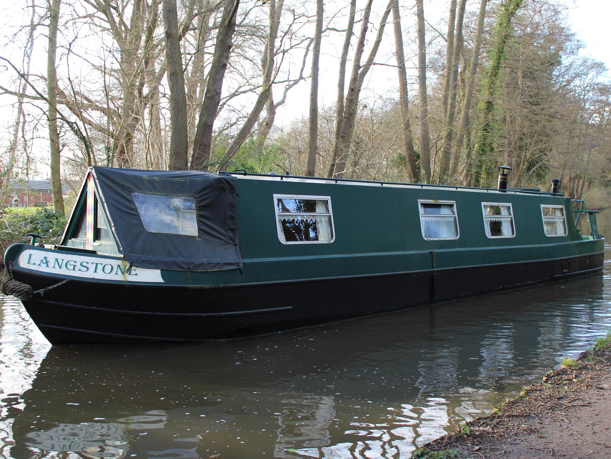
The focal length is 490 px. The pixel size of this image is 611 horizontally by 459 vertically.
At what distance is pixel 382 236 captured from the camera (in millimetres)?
8304

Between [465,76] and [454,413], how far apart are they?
17.1 m

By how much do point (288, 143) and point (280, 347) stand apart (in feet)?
37.8

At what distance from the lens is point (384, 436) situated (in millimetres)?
3907

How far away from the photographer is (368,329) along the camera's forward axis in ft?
23.9

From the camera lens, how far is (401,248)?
8.51 m

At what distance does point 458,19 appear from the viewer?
1766 centimetres

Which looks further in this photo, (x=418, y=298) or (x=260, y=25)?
(x=260, y=25)

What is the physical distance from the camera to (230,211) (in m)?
6.52

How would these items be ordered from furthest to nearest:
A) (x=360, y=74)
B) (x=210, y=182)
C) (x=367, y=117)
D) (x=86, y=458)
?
(x=367, y=117)
(x=360, y=74)
(x=210, y=182)
(x=86, y=458)

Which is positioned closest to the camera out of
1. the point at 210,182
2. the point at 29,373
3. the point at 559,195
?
the point at 29,373

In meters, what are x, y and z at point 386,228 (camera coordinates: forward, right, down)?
(8.42, 1.39, -0.02)

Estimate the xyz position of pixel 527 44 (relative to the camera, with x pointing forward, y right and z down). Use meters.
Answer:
(20.62, 9.24, -7.68)

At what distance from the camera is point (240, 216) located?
666 cm

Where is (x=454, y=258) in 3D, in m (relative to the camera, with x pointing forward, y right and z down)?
(9.29, 2.80, 0.55)

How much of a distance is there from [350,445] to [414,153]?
17.5m

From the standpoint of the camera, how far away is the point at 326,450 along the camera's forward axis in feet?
12.1

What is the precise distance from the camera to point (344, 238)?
778 cm

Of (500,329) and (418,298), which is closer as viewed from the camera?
(500,329)

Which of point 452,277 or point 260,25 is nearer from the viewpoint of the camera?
point 452,277

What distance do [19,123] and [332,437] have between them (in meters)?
13.7

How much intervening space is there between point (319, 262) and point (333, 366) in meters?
1.95

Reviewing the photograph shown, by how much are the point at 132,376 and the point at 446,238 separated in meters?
6.24
